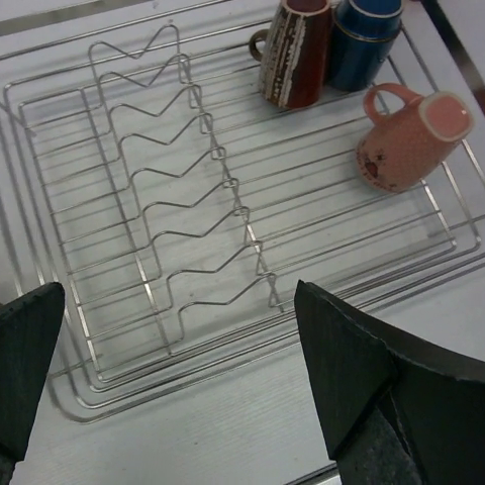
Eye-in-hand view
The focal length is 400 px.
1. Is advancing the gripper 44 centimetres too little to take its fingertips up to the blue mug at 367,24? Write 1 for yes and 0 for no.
0
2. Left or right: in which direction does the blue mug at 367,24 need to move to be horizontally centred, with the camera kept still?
left
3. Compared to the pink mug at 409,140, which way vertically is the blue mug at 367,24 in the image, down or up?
up
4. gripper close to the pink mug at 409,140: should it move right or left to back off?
left
